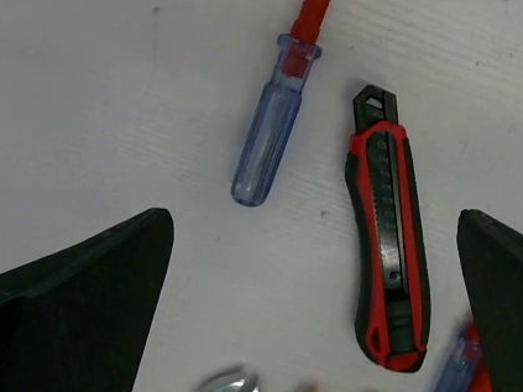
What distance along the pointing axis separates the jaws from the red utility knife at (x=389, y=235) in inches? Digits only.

1.6

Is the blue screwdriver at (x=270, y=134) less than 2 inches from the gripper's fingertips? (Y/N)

N.

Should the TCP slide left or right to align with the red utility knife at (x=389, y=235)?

right

